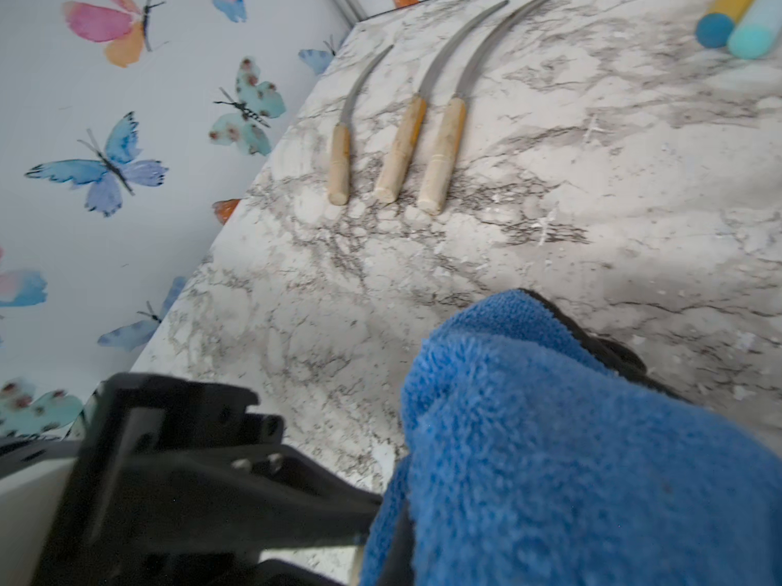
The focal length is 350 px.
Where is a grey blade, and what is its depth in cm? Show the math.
Location: (456, 39)
Opposite edges: (418, 94), (489, 7)
Span in the image = √((489 - 418)² + (94 - 7)²) = 112 px
Actual span ≈ 13.9 cm
Depth = focal length × actual span / span in the image = 350 × 13.9 / 112 = 43.4 cm
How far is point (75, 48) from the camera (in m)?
0.44
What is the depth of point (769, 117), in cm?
21.9
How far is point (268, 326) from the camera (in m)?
0.39
